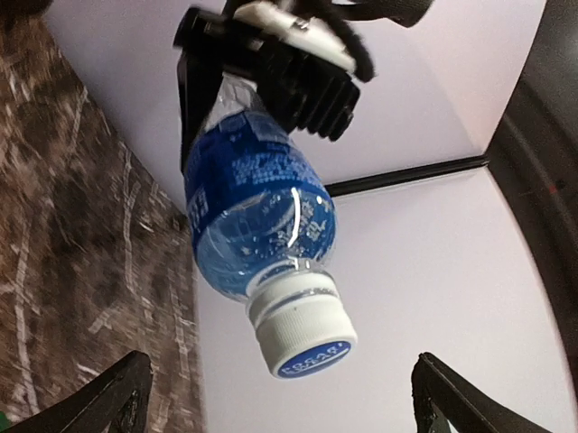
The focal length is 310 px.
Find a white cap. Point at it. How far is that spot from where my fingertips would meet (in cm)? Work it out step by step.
Where the fingertips would meet: pixel (281, 373), depth ≈ 9.4 cm
White cap: pixel (300, 319), depth ≈ 8.4 cm
Forward = object depth − fingertip depth = 8.4 − 9.4 = -1.0 cm
Right of the fingertips ≈ 0.5 cm
Down from the fingertips ≈ -2.3 cm
Distance = √(forward² + right² + down²) = √((-1.0)² + 0.5² + (-2.3)²) = 2.6 cm
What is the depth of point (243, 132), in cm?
12.3
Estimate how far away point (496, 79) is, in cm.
56.5
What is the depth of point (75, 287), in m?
0.34
